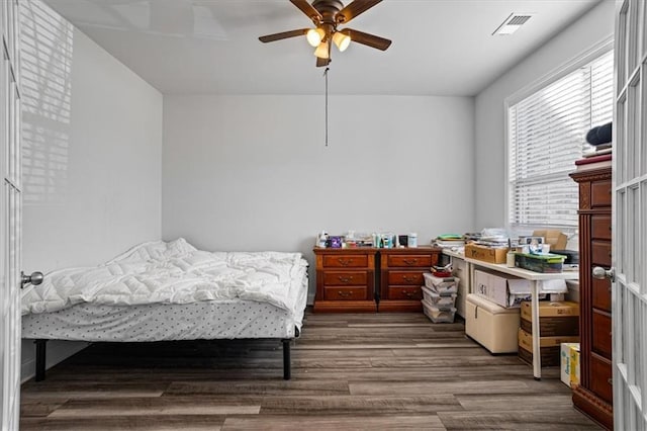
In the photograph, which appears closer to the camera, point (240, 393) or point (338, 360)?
point (240, 393)

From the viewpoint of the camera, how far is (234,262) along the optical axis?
12.2 feet

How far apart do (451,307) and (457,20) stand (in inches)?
105

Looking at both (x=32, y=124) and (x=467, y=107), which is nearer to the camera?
(x=32, y=124)

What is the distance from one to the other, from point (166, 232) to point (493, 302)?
3795 mm

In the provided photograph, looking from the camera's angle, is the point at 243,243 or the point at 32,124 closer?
the point at 32,124

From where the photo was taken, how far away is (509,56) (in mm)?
3414

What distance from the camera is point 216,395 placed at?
7.19 ft

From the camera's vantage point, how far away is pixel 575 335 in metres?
2.47

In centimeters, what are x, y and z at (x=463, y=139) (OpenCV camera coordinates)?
(182, -99, 462)

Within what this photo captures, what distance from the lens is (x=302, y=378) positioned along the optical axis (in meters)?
2.40

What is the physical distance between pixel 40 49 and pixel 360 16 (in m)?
2.37

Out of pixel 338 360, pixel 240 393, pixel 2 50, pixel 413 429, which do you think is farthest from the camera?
pixel 338 360

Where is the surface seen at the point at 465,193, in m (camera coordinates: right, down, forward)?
(1.85, -0.28, 4.62)

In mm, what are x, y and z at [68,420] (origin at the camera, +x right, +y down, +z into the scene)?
(-1386, 1111, 1926)

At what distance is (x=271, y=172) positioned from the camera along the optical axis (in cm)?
455

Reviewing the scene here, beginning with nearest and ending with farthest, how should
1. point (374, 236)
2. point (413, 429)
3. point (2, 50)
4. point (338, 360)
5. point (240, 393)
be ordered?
1. point (2, 50)
2. point (413, 429)
3. point (240, 393)
4. point (338, 360)
5. point (374, 236)

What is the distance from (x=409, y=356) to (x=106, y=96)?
11.7 feet

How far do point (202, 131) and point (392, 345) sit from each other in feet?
11.2

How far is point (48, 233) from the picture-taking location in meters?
2.65

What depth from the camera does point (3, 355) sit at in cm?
100

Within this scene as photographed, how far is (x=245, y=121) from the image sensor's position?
14.9ft

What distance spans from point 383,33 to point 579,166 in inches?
73.5
